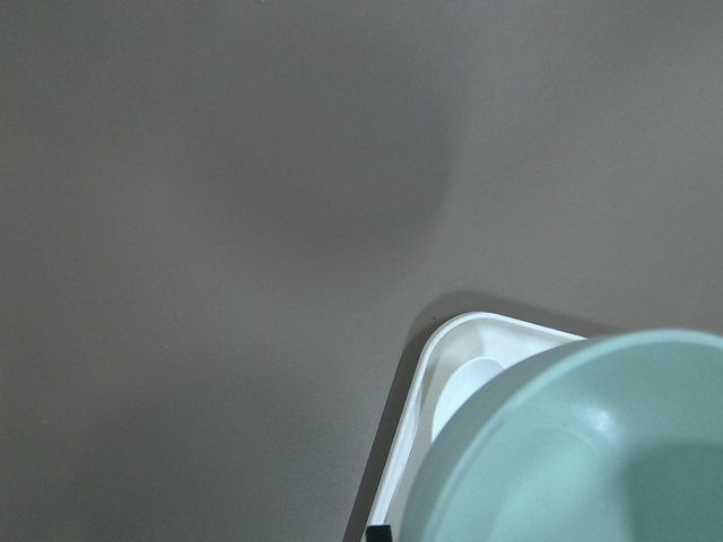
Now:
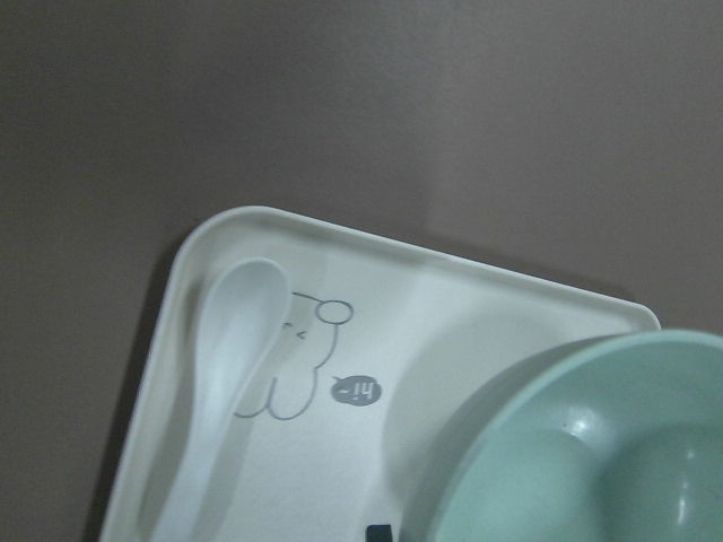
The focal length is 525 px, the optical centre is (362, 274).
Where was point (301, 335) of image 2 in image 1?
hidden
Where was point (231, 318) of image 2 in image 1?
[459, 396]
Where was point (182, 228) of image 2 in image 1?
[424, 324]
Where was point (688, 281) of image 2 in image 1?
out of view
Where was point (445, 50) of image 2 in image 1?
[636, 178]
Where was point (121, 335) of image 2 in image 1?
[376, 402]
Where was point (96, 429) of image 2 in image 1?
[354, 468]
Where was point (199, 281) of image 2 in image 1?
[434, 364]
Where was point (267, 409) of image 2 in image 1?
hidden
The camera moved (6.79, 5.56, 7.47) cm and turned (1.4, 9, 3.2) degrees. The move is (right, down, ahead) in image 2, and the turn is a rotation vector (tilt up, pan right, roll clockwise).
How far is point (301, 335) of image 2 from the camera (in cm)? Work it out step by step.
In image 1: hidden, so can't triangulate
Depth by eye ~ 25.4 cm
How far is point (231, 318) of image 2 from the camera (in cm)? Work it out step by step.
In image 1: (459, 396)
Lens distortion: small
Without the rotation = (459, 396) rotated by (-1.4, -9, -3.2) degrees = (383, 404)
Parallax in x = 383 - 231 = 152 px
Pixels from centre = 383 - 362 = 21 px
Depth = (focal length * move right - pixels from centre * move ahead) / parallax = (525 * 6.79 - 21 * 7.47) / 152 = (3564.75 - 156.87) / 152 = 3407.88 / 152 = 22.4 cm
